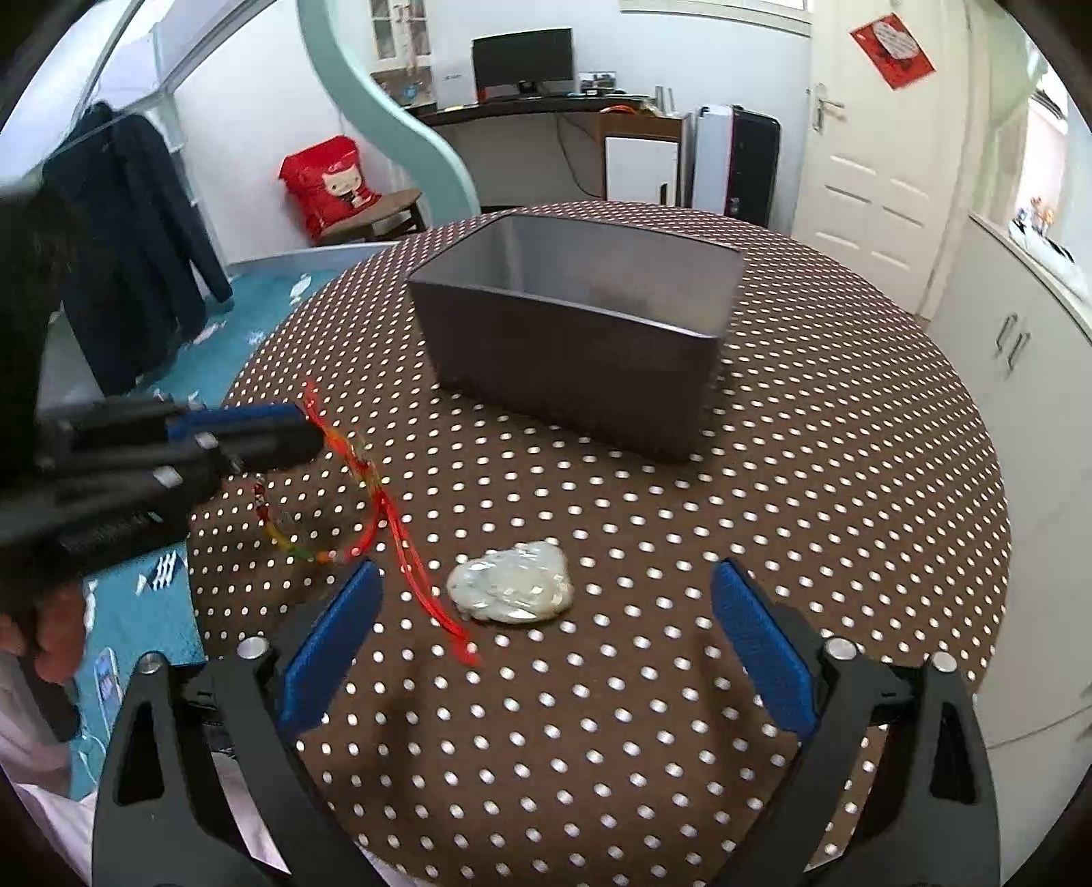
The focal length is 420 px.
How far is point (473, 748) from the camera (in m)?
0.110
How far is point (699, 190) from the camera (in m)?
1.370
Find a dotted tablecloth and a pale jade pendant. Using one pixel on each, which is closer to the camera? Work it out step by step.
Dotted tablecloth: pixel (819, 491), depth ≈ 16.3 cm
Pale jade pendant: pixel (512, 593), depth ≈ 13.9 cm
Depths: 13.9 < 16.3
Closer: pale jade pendant
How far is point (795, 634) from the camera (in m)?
0.071
